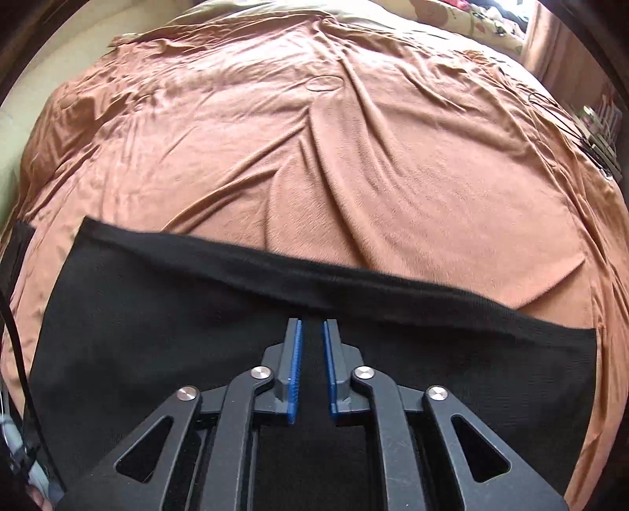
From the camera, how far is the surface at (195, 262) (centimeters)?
15.8 centimeters.
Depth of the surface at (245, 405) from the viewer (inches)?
2.6 inches.
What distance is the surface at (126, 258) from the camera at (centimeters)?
16.4 centimeters.
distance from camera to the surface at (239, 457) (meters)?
0.046 meters.
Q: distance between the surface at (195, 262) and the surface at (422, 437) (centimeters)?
16.2 centimeters.
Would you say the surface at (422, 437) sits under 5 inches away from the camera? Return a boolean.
True
